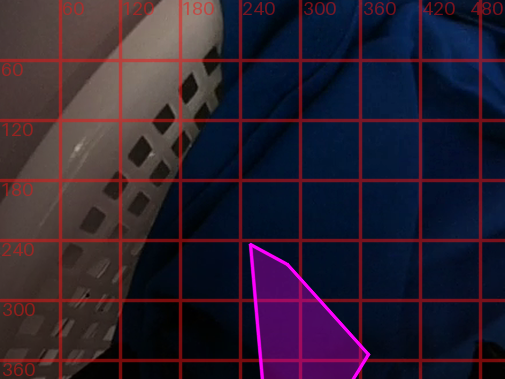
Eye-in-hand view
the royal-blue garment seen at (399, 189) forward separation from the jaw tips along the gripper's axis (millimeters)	36
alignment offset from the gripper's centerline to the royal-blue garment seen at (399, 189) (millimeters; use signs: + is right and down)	[+27, -34]
